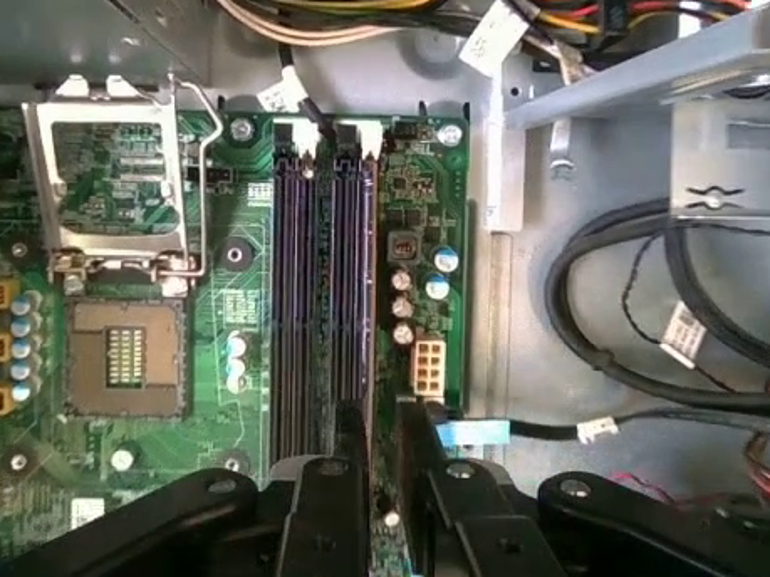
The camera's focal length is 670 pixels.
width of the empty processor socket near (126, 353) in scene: 3.9 cm
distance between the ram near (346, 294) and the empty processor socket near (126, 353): 7.9 cm
